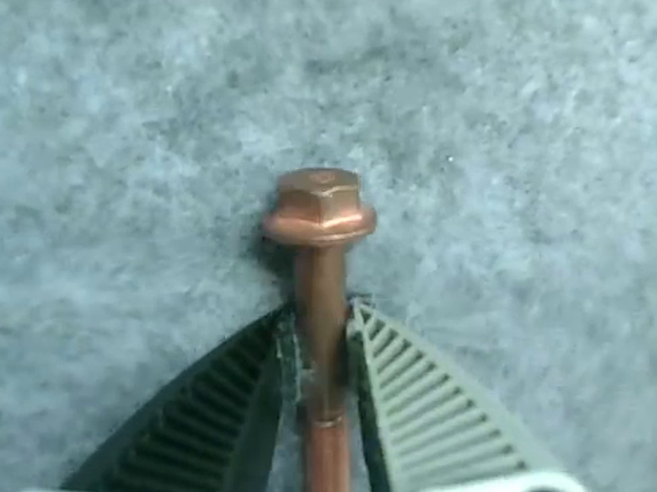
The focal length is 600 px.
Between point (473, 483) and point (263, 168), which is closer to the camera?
point (473, 483)

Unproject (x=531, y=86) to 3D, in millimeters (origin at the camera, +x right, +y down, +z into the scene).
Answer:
(40, -32, 120)

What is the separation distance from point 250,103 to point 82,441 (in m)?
0.070

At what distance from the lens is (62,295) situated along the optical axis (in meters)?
0.106

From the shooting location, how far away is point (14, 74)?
3.75 inches

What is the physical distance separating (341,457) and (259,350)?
0.100 ft

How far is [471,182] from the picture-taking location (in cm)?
12.2

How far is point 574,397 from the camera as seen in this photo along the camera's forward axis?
144 millimetres

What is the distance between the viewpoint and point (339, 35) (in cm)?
10.7

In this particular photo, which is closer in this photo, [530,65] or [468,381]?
[468,381]

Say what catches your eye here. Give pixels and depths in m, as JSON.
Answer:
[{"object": "copper-coloured metal bolt", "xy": [321, 264], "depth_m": 0.108}, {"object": "grey carpeted bench", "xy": [66, 86], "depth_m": 0.098}]

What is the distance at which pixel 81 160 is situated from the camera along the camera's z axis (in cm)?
10.1

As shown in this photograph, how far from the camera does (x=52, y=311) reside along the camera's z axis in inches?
4.19

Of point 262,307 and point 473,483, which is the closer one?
point 473,483

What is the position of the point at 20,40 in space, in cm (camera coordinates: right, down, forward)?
(-4.8, -3.2, 9.4)

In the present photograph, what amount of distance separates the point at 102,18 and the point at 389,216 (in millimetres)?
61

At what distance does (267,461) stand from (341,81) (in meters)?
0.069

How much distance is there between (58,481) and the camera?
0.377 feet
